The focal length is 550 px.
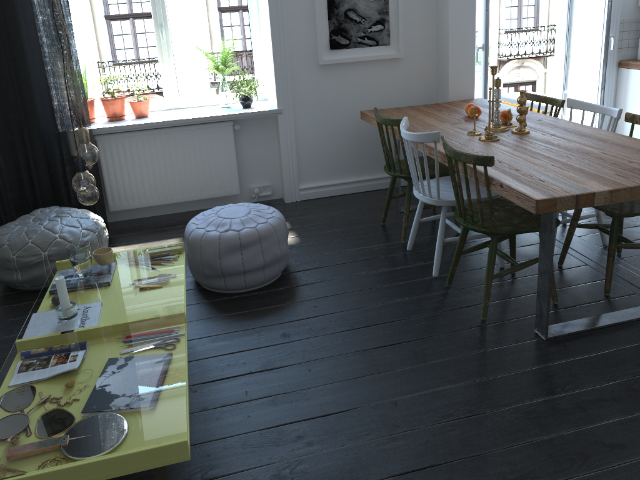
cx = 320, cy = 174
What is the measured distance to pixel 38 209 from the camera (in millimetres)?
3524

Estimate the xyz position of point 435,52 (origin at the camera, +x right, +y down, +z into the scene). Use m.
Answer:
(0.94, -0.98, 4.44)

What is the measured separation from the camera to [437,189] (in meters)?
2.97

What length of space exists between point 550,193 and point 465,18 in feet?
7.84

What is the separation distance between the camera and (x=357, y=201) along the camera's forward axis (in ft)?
14.3

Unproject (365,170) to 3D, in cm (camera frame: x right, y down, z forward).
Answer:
(38, -3, 456)

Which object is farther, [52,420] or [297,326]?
[52,420]

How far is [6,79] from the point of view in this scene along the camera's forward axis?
3.63 metres

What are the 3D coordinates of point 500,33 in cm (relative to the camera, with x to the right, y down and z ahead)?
(441, -343, 1340)

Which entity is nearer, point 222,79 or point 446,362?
point 446,362

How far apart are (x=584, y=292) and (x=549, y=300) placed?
0.56 metres

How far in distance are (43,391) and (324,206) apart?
328 inches

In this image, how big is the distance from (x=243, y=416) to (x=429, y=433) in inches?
27.6

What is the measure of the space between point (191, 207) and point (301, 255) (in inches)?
52.6

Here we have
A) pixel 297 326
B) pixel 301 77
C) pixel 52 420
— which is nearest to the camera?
pixel 297 326

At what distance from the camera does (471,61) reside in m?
4.31

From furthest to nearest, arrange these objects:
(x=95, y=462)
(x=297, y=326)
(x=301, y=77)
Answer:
(x=301, y=77) → (x=297, y=326) → (x=95, y=462)

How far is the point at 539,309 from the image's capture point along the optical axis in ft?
8.11

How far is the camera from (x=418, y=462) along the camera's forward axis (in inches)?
72.5

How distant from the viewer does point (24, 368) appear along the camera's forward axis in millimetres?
10032

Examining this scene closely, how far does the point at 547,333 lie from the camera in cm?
245

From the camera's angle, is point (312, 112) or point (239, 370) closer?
point (239, 370)

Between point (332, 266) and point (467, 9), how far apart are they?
2273 mm
